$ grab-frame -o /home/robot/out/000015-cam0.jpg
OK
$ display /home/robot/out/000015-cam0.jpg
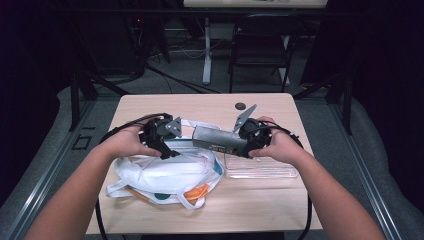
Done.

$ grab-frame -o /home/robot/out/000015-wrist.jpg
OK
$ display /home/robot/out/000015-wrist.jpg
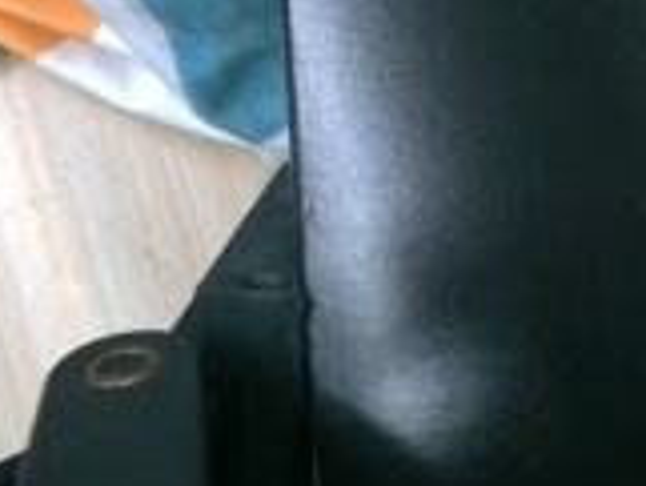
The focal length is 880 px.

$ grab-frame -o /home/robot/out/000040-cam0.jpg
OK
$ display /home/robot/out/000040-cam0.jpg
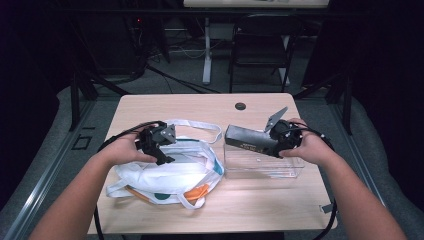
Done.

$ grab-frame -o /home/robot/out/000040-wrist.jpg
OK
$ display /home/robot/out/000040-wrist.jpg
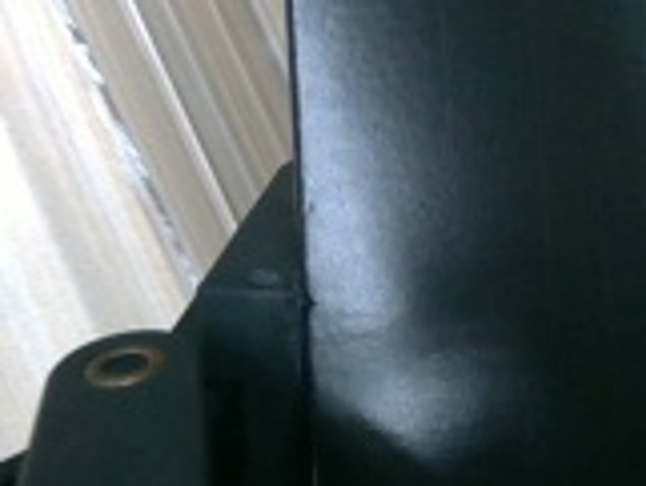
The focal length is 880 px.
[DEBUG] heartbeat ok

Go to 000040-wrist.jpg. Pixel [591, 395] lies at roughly 7.0cm from the camera.
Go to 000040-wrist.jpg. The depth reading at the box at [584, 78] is 7.3cm.
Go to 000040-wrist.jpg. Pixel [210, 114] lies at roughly 22.9cm from the camera.
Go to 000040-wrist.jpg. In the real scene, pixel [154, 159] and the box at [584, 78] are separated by 16.9cm, point to point.
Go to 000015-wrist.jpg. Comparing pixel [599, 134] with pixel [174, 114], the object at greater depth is pixel [174, 114].
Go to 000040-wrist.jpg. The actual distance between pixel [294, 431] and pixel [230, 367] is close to 0.8cm.
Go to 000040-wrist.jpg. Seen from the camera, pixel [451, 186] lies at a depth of 7.5cm.
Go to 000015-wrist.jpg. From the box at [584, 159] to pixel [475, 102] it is 1.1cm.
